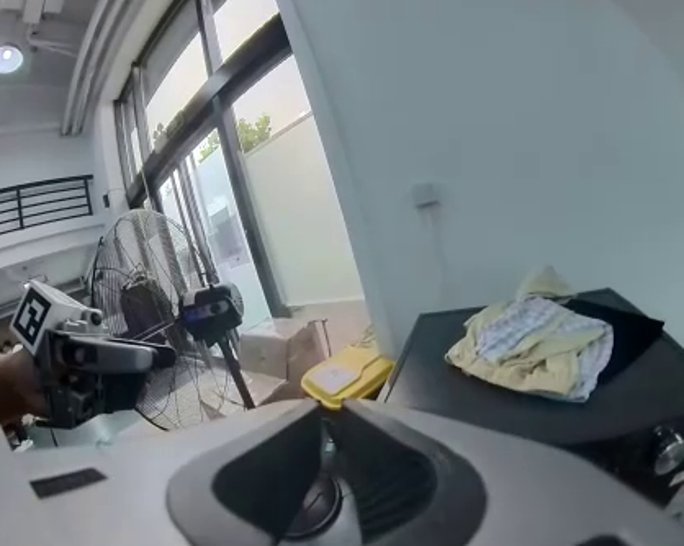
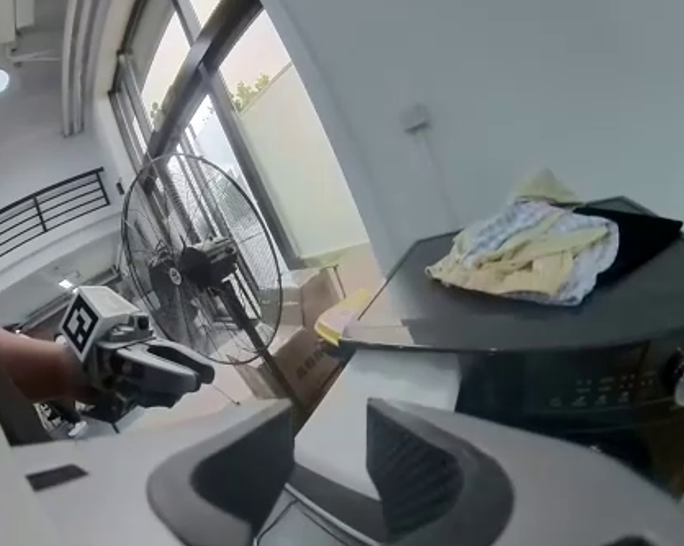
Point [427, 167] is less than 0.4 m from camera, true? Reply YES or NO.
NO
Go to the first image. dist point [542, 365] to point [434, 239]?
Roughly 0.7 m
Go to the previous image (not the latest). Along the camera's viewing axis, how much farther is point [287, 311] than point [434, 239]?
Roughly 1.0 m
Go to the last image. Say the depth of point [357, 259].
Roughly 1.7 m
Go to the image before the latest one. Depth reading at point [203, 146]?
Roughly 2.0 m
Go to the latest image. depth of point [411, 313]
Roughly 0.4 m
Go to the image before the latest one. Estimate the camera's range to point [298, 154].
Roughly 1.5 m
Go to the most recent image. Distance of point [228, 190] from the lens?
Roughly 2.1 m
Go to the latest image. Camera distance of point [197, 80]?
Roughly 1.6 m
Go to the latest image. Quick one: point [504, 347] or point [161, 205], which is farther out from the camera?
Point [161, 205]
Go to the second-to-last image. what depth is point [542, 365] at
Roughly 0.3 m
